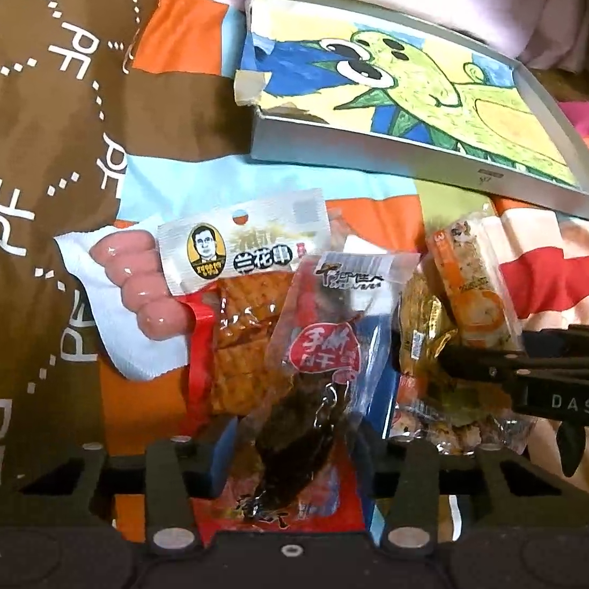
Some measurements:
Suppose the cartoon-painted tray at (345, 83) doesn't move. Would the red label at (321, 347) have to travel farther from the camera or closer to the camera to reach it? Farther.
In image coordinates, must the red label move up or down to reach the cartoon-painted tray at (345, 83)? Up.
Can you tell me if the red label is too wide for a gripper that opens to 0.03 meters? No.
